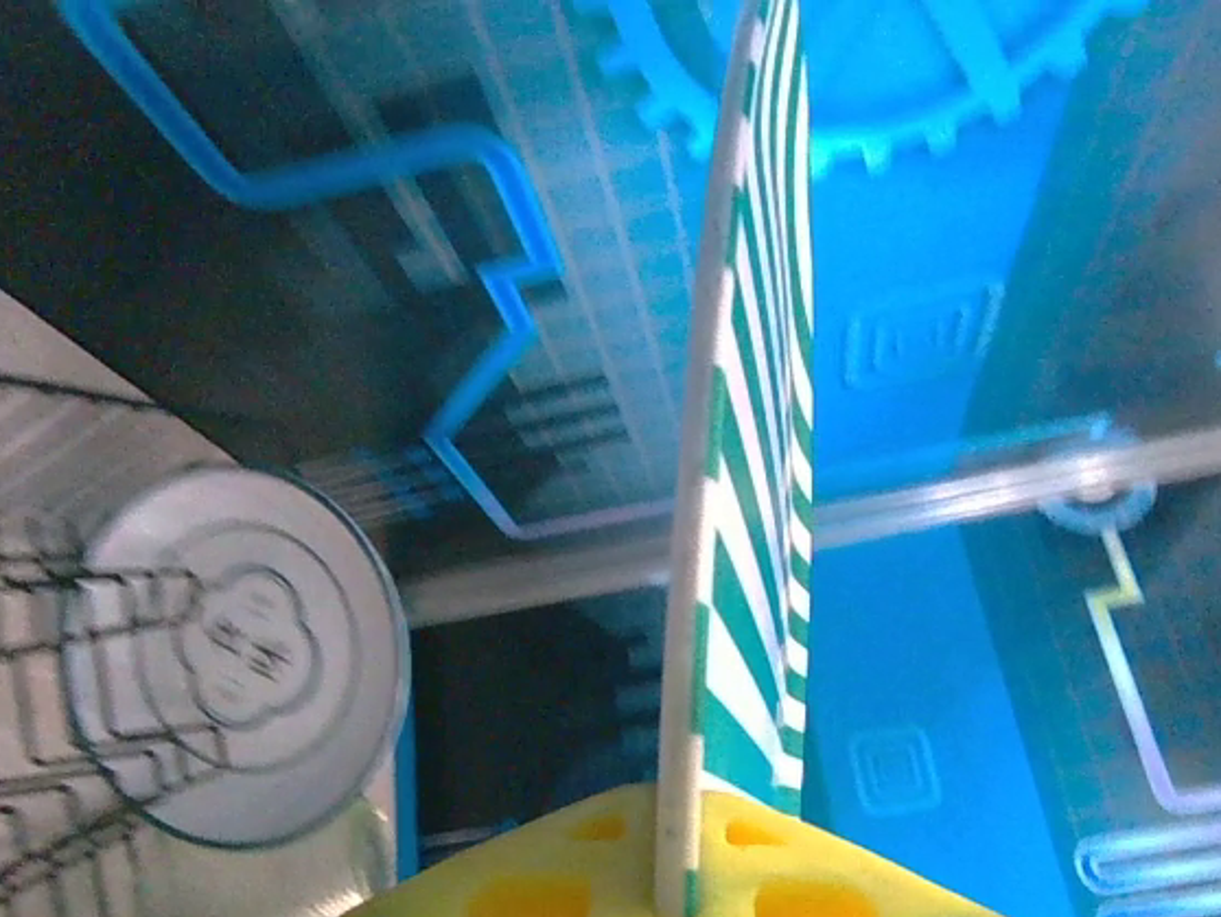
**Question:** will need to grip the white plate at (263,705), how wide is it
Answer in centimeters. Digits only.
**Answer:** 19.3

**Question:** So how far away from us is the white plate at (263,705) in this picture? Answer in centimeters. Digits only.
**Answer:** 45.0

